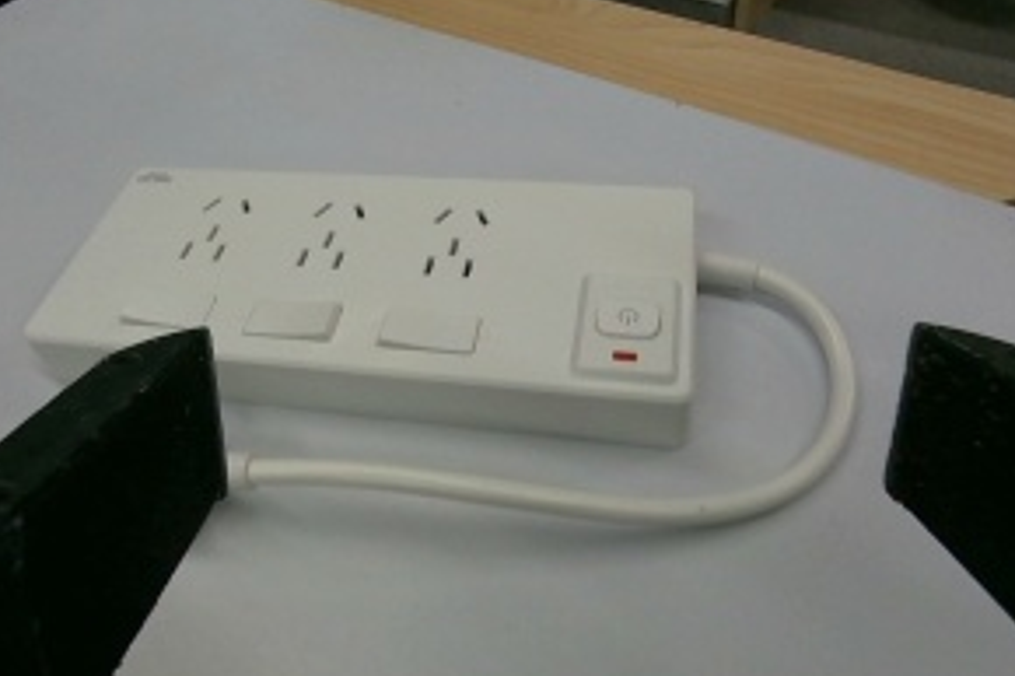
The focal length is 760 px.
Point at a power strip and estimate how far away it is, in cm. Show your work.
Location: (414, 299)
Edge pixels: (52, 289), (692, 317)
Span in the image = sqrt((692 - 52)**2 + (317 - 289)**2) = 641 px
Physical span ~ 21.2 cm
Distance from the camera = focal length * physical span / span in the image = 760 * 21.2 / 641 = 25.1 cm
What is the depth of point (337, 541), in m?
0.21
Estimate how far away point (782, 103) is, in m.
0.35
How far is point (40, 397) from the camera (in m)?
0.26
